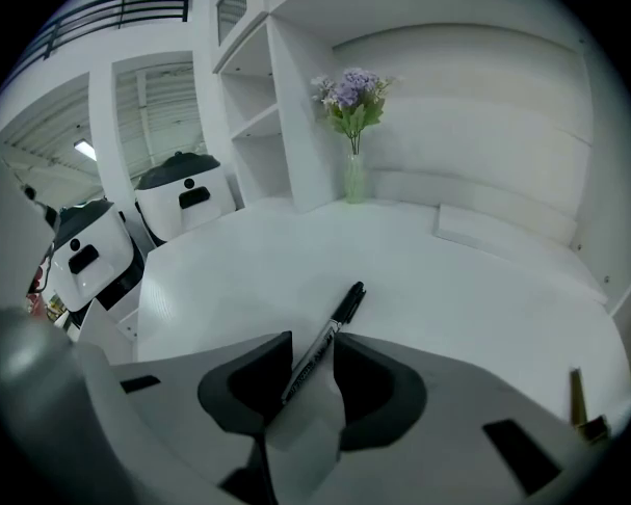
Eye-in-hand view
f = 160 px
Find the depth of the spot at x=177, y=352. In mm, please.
About 101 millimeters

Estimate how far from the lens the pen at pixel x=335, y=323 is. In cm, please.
About 12 centimeters

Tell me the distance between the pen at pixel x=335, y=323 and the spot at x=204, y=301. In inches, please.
About 6 inches

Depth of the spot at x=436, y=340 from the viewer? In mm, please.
About 99 millimeters

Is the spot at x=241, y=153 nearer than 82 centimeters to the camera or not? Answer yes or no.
Yes

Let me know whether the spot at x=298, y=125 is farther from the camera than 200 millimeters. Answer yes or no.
Yes

